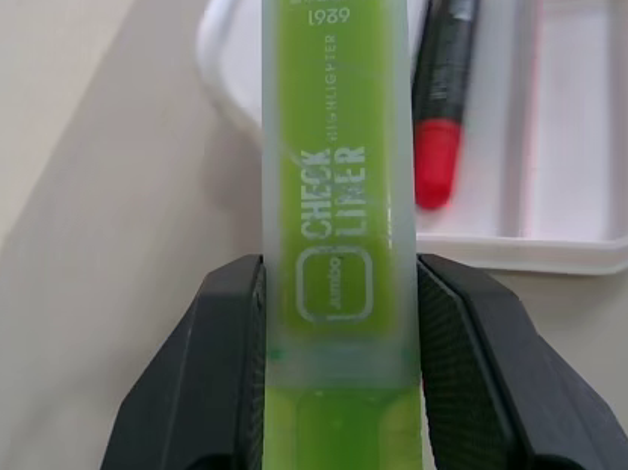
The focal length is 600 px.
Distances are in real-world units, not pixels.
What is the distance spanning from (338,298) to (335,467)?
0.084 ft

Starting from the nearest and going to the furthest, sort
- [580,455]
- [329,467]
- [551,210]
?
[580,455]
[329,467]
[551,210]

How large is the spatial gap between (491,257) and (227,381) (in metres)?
0.176

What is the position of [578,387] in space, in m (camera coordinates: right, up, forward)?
(0.028, -0.017, 0.065)

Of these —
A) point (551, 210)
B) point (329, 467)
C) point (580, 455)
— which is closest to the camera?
point (580, 455)

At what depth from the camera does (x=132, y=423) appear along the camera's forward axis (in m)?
0.062

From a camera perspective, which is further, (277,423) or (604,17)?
(604,17)

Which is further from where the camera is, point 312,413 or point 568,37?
point 568,37

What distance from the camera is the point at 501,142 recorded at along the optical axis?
251 mm

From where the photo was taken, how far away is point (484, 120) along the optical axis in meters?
0.259

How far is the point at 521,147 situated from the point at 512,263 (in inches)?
2.17

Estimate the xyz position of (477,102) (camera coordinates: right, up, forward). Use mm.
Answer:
(72, 59, 264)

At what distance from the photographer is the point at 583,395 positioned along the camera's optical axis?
0.064 m

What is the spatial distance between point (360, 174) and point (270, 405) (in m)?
0.039

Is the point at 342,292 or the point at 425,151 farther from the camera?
the point at 425,151

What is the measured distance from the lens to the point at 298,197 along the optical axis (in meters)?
0.095

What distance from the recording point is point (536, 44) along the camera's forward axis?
27.1 centimetres

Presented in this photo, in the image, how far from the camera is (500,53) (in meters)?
0.273

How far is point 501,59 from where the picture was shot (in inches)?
10.69

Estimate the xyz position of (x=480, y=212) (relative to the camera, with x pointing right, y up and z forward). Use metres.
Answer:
(0.065, 0.009, 0.237)

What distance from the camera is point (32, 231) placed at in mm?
346

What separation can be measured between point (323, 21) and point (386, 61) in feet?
0.042
